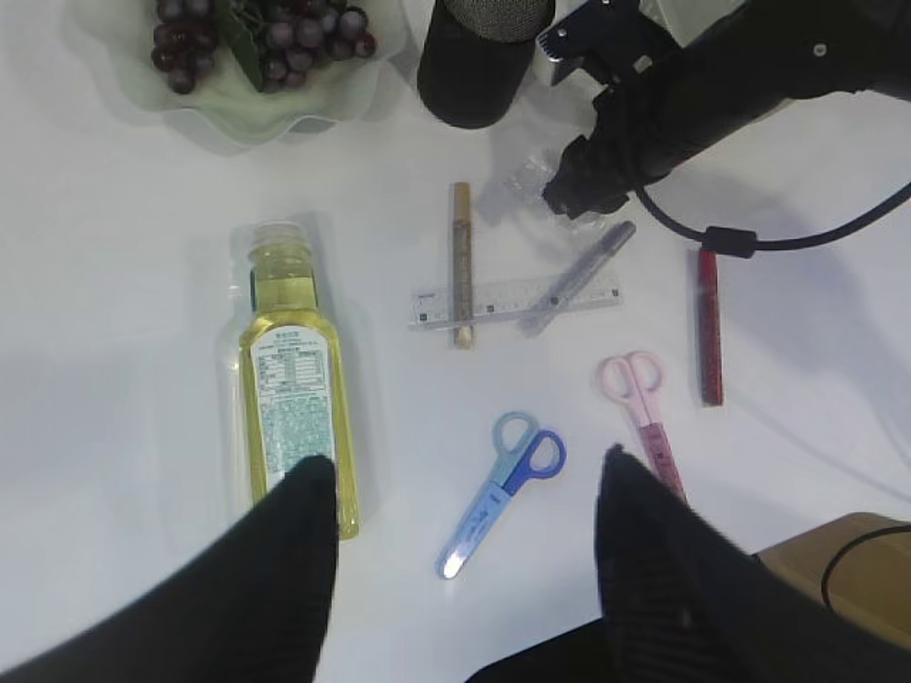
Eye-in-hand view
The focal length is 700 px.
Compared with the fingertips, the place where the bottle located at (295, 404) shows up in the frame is higher.
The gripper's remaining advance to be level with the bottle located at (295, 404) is 258mm.
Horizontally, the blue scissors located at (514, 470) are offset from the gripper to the right.
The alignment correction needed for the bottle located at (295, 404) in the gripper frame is 97mm to the left and 119mm down.
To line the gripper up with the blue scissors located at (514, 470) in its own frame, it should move 35mm to the right and 196mm down.
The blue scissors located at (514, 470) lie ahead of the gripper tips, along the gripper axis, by 308mm.
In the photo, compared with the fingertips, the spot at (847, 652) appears lower.
